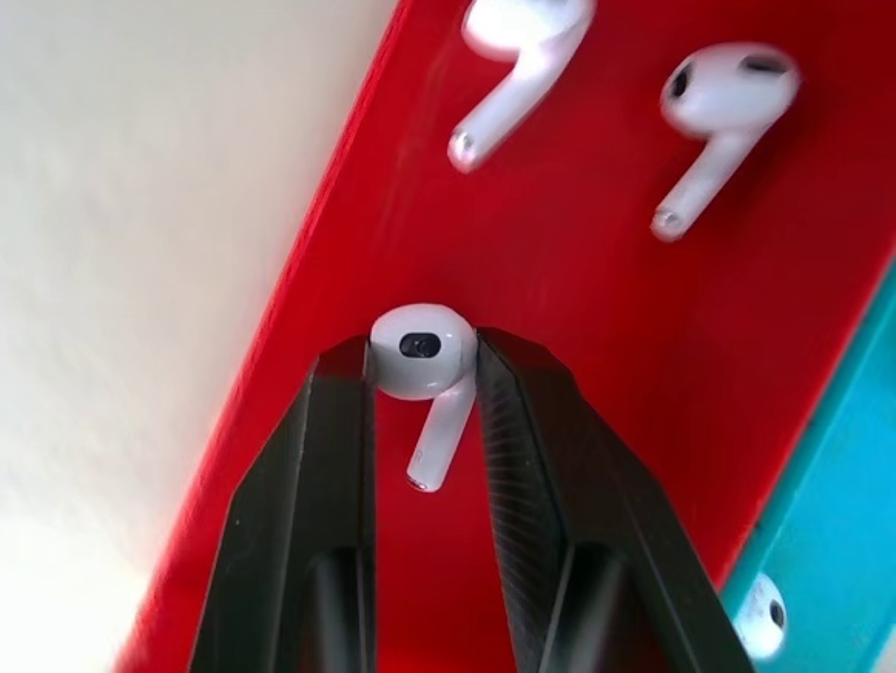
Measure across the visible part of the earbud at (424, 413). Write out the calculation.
True size ≈ 3.3 cm
Opposite edges: (424, 304), (424, 491)
Apparent size = 491 − 304 = 187 px
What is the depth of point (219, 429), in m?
0.109
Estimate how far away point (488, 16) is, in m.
0.097
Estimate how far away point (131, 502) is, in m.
0.110
